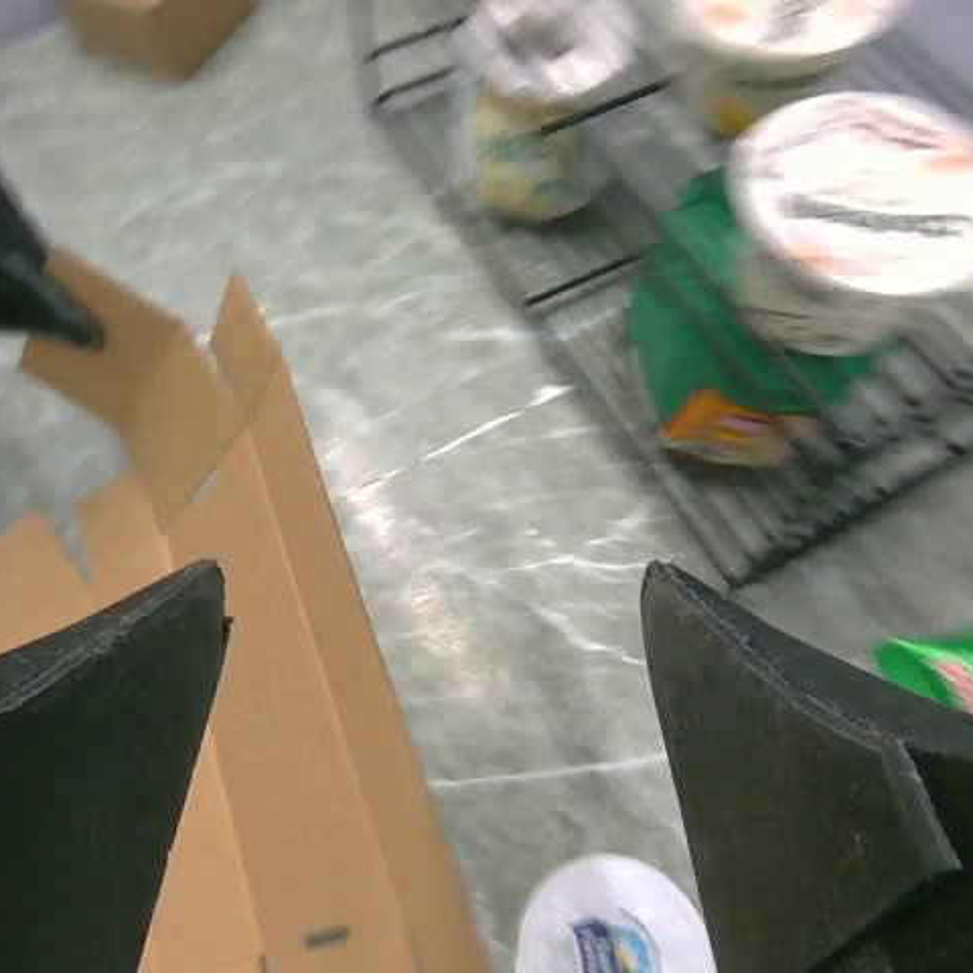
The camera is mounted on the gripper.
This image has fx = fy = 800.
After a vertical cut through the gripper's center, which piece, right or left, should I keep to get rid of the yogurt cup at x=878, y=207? left
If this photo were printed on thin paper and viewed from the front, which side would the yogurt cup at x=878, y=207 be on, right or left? right
